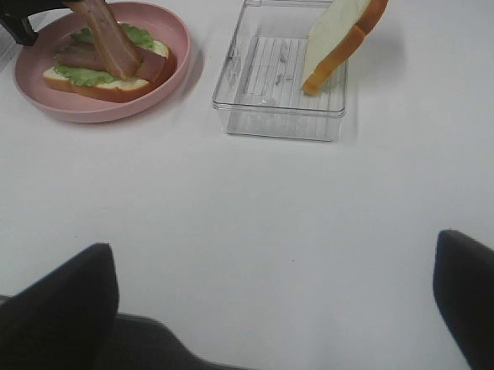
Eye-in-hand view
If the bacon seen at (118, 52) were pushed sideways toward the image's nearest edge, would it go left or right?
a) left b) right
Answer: a
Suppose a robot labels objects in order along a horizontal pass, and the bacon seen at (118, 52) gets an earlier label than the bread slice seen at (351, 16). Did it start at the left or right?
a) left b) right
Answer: a
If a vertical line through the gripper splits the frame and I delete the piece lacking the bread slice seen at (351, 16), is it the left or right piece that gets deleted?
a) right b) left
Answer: b
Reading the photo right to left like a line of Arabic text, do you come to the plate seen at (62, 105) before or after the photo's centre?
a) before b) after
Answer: b
